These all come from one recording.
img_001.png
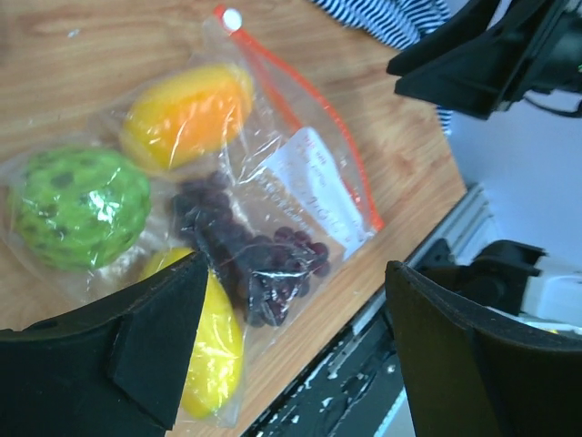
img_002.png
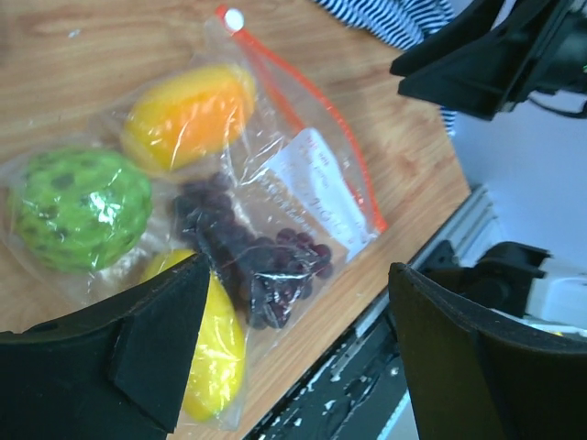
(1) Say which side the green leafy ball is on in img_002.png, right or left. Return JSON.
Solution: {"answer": "left"}
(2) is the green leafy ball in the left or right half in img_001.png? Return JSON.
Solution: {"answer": "left"}
